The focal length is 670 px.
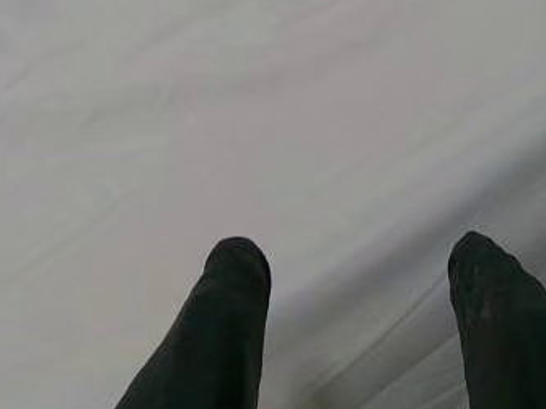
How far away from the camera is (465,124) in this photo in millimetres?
246

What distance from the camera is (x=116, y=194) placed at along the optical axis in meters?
0.265

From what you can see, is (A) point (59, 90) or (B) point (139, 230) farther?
(A) point (59, 90)

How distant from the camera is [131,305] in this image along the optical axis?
23.8 cm

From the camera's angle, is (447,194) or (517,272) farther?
(447,194)

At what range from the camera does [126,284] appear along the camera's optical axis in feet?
0.795

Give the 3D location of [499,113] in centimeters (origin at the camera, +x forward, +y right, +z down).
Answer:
(24.6, 8.7, -3.5)

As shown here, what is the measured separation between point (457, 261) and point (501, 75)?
17.2 centimetres

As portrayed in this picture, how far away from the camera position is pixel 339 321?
0.246 meters

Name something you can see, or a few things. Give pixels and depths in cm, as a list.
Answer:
- bare sheet (186, 61): 29.6 cm

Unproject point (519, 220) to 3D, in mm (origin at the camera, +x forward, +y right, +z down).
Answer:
(258, 98, 6)

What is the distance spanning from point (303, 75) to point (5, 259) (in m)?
0.139

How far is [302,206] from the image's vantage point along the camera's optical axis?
24.3 cm

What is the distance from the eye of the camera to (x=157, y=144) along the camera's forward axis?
27.4 cm

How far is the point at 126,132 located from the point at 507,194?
0.158 meters

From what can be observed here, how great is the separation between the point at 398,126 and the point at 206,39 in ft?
0.341

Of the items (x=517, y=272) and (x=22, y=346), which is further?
(x=22, y=346)

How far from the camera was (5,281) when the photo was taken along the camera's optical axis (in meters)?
0.255
